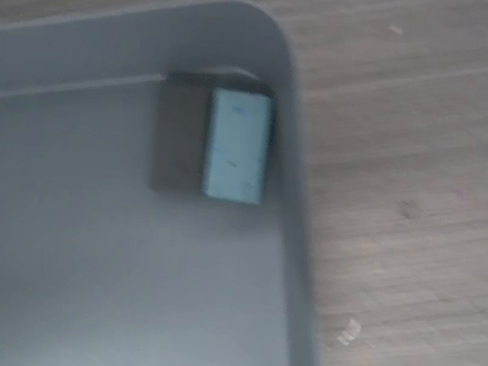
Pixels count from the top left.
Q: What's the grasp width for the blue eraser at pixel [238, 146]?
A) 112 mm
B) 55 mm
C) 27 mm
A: C)
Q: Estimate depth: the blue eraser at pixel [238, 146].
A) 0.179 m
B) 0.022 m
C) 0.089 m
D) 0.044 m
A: A)
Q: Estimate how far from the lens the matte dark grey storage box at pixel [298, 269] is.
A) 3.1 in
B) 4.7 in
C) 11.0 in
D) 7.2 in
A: D)
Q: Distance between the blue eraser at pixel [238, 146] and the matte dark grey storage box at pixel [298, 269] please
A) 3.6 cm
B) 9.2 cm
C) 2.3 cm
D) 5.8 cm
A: D)
